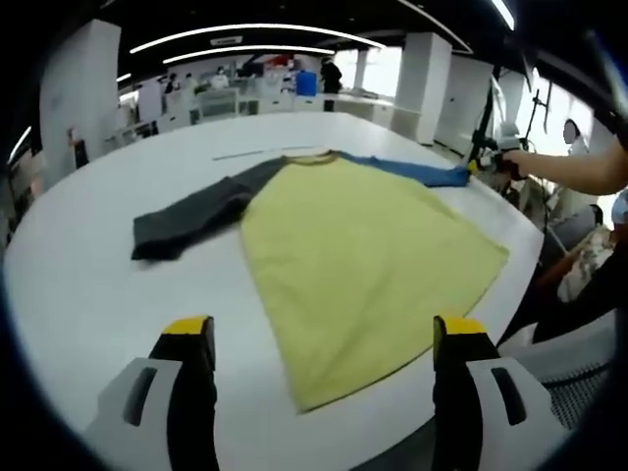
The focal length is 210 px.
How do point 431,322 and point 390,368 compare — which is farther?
point 431,322

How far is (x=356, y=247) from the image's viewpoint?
248 mm

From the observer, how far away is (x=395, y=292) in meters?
0.202

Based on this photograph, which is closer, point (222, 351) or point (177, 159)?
point (222, 351)

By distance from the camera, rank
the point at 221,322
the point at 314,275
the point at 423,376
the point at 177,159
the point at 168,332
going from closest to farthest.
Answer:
the point at 168,332 < the point at 423,376 < the point at 221,322 < the point at 314,275 < the point at 177,159

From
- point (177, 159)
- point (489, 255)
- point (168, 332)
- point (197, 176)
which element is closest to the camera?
point (168, 332)

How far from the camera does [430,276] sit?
22.1cm

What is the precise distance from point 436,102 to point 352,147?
4.228 metres

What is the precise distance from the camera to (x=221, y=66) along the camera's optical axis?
368.0 cm

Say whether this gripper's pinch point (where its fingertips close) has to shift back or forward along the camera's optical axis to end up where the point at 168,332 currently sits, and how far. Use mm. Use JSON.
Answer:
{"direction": "back", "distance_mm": 54}

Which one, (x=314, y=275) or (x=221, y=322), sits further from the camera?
(x=314, y=275)

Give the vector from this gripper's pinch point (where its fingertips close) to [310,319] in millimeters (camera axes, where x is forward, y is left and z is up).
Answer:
(50, 8, -28)

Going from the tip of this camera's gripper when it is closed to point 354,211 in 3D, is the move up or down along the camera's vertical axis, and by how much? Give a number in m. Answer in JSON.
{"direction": "up", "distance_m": 0.080}

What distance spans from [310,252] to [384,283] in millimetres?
89

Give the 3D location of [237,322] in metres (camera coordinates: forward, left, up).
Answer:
(0.164, 0.077, -0.082)

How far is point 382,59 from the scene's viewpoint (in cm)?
381.4

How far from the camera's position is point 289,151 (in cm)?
48.3

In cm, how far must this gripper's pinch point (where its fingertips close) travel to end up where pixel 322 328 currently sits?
5.6

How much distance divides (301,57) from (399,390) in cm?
649.6

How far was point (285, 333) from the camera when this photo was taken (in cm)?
16.2

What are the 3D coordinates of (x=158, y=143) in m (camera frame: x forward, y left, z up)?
(0.580, 0.656, 0.350)

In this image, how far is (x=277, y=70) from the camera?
4.308 meters

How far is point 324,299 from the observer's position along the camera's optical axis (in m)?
0.191

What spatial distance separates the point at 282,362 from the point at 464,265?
254 millimetres

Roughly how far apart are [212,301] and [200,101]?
2.339 m

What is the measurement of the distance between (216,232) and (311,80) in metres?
2.632

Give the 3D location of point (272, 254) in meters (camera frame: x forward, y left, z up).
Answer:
(0.230, 0.057, -0.026)
